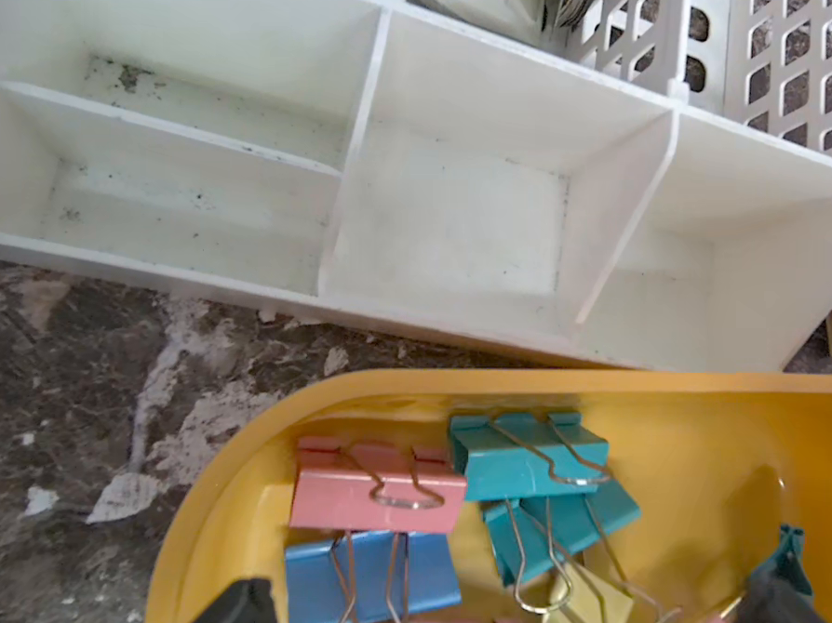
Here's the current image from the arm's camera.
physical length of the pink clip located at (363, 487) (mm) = 50
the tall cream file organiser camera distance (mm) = 210
